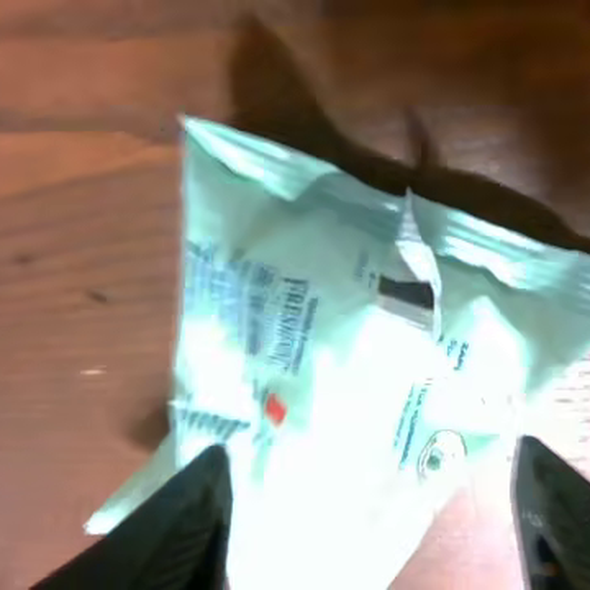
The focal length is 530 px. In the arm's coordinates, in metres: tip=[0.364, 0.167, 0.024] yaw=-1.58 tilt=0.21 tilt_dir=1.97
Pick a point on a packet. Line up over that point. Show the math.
Packet: pixel (381, 318)
Going straight down, the gripper lands at: (371, 452)
Offset right in the picture ≈ 0.000 m
Offset up in the picture ≈ 0.028 m
Picture right, in the arm's axes = (cos(yaw), sin(yaw)) = (cos(-1.58), sin(-1.58)) = (-0.009, -1.000)
Picture up, in the arm's axes = (-sin(yaw), cos(yaw)) = (1.000, -0.009)
Move = offset right × picture right + offset up × picture up = 0.000 × (-0.009, -1.000) + 0.028 × (1.000, -0.009) = (0.028, 0.000) m
Goal = tip + move = (0.364, 0.167) + (0.028, 0.000) = (0.392, 0.167) m
Length of the move = √(0.028² + 0.000²) = 0.028 m
Lined up to begin with (within 0.02 m)? 0.028 ≥ 0.02, so no
